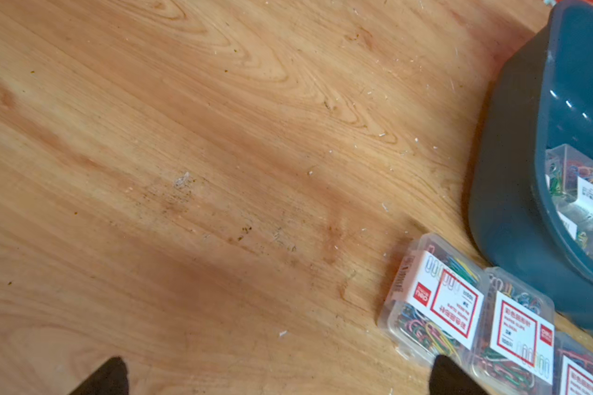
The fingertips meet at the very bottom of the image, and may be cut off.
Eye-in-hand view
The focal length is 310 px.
Along the approach axis only, how far from the fingertips to the dark teal plastic tray at (588, 91)? Roughly is fine.
Answer:
26cm
I'm the arm. In my wrist camera, how far is the dark teal plastic tray at (588, 91) above or below where I'm pointing? Roughly is fine.
Answer:
3cm up
Sideways distance, fingertips to the dark teal plastic tray at (588, 91)? Roughly is fine.
Answer:
31cm right
